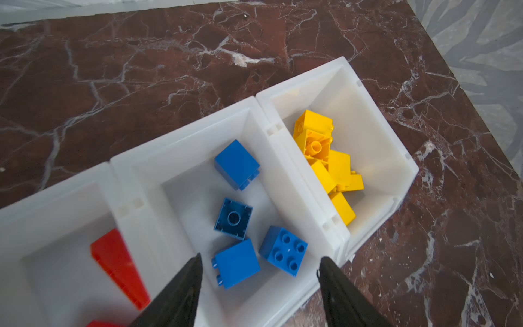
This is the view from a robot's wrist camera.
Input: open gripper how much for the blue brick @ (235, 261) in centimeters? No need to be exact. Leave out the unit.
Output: 4
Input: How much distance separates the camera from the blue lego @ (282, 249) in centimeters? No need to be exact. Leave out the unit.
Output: 18
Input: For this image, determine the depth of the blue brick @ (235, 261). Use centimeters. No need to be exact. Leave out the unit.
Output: 18
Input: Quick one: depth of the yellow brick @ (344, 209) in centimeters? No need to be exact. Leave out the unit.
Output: 21
